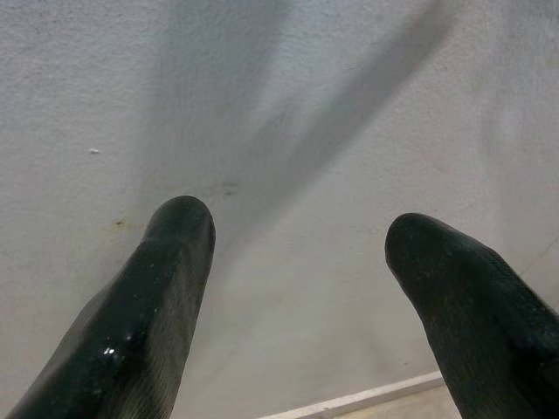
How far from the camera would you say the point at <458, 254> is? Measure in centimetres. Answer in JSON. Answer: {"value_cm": 7.6}
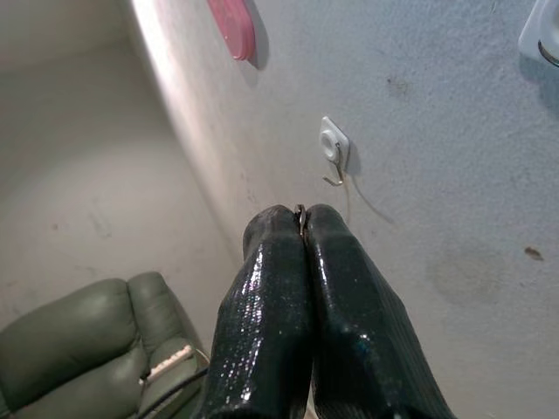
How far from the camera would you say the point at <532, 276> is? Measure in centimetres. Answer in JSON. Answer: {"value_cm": 19.3}
